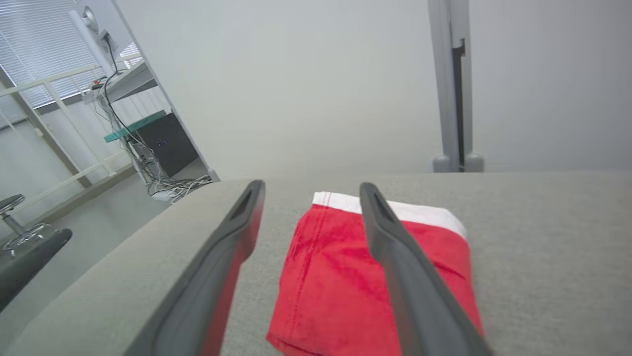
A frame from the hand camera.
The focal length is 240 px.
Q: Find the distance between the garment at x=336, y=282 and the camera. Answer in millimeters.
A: 194 mm
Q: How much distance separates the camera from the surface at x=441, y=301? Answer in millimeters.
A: 58 mm
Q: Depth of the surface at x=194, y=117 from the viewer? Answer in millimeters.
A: 1013 mm
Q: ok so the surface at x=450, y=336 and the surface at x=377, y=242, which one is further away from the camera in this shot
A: the surface at x=377, y=242
